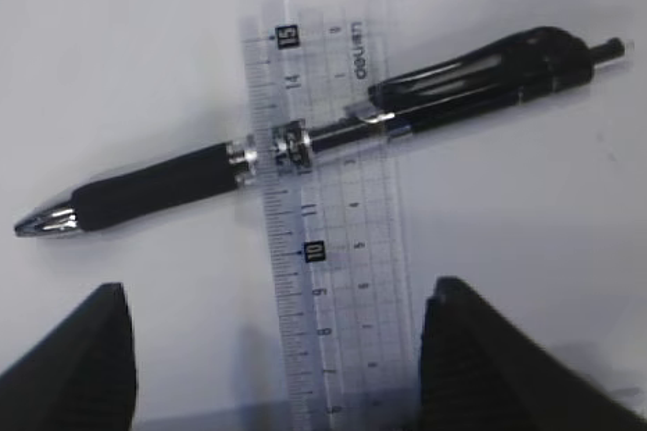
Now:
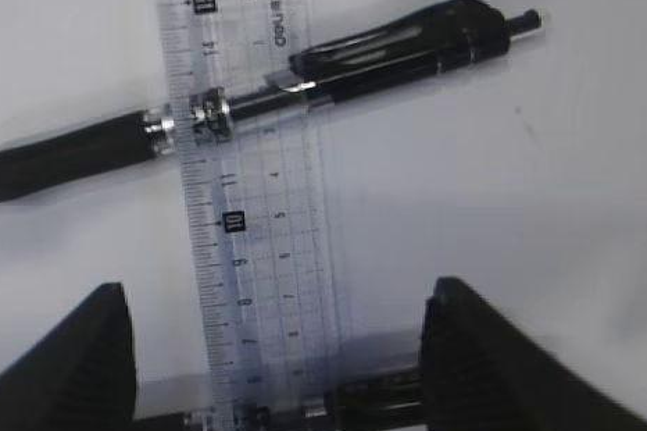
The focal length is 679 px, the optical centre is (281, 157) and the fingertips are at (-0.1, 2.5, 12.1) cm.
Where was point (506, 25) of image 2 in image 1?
[588, 54]
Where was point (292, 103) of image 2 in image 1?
[371, 134]
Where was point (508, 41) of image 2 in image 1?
[592, 69]
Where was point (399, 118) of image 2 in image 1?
[478, 148]
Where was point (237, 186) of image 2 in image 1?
[317, 216]
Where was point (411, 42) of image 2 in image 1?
[491, 72]
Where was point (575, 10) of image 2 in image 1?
out of view
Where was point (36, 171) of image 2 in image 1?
[127, 202]
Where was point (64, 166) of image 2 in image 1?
[153, 196]
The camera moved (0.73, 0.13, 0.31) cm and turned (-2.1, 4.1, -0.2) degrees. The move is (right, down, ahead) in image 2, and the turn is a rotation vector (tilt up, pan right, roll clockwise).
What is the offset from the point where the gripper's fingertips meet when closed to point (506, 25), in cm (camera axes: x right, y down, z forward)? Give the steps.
In image 1: (588, 54)
Lens distortion: small
Without the rotation = (588, 54) rotated by (2.1, -4.1, 0.2) degrees = (533, 33)
Parallax in x = 533 - 506 = 27 px
Pixels from centre = 533 - 281 = 252 px
Depth = (focal length · move right - pixels from centre · move ahead) / parallax = (679 · 0.73 - 252 · 0.31) / 27 = (495.67 - 78.12) / 27 = 417.55 / 27 = 15.5 cm
Right of the camera = (x - centre x) · depth / focal length = (506 - 281) · 15.5 / 679 = 5.1 cm
Down from the camera = (y - centre y) · depth / focal length = (25 - 157) · 15.5 / 679 = -3.0 cm
Offset = (right, down, depth) - fingertips = (5.1, -3.0, 15.5) - (-0.1, 2.5, 12.1) = (5.2, -5.5, 3.4) cm
Would closing now pinch that exact spot? no
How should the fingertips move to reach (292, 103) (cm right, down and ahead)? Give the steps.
In image 1: (371, 134)
Lens distortion: small
Without the rotation = (371, 134) rotated by (2.1, -4.1, 0.2) degrees = (322, 110)
Parallax in x = 322 - 292 = 30 px
Pixels from centre = 322 - 281 = 41 px
Depth = (focal length · move right - pixels from centre · move ahead) / parallax = (679 · 0.73 - 41 · 0.31) / 30 = (495.67 - 12.71) / 30 = 482.96 / 30 = 16.1 cm
Right of the camera = (x - centre x) · depth / focal length = (292 - 281) · 16.1 / 679 = 0.3 cm
Down from the camera = (y - centre y) · depth / focal length = (103 - 157) · 16.1 / 679 = -1.3 cm
Offset = (right, down, depth) - fingertips = (0.3, -1.3, 16.1) - (-0.1, 2.5, 12.1) = (0.4, -3.8, 4.0) cm
Would closing now pinch that exact spot? no
